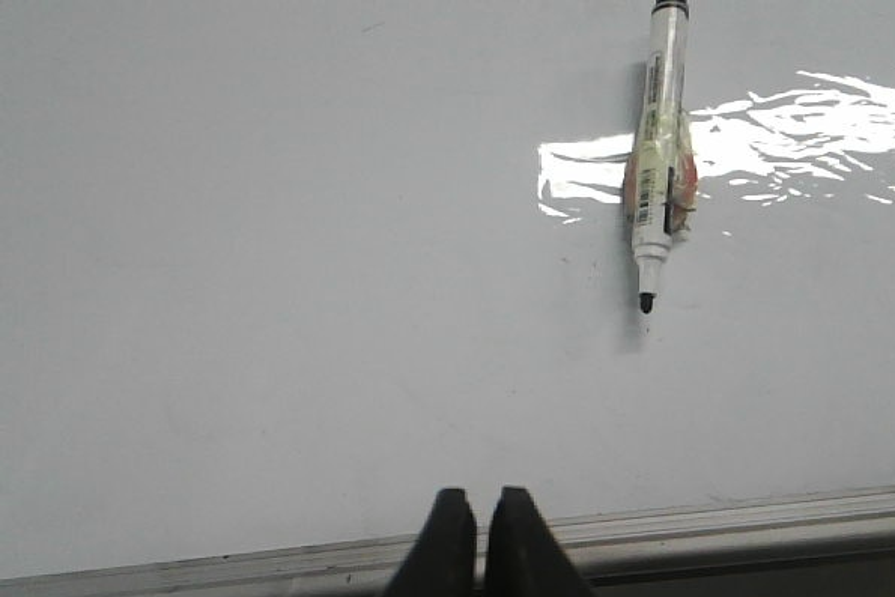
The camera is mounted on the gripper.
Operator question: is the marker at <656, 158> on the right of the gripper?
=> yes
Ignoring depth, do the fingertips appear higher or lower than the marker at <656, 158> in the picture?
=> lower
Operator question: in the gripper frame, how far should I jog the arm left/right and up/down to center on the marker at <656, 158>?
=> right by 2.8 inches; up by 1.3 inches
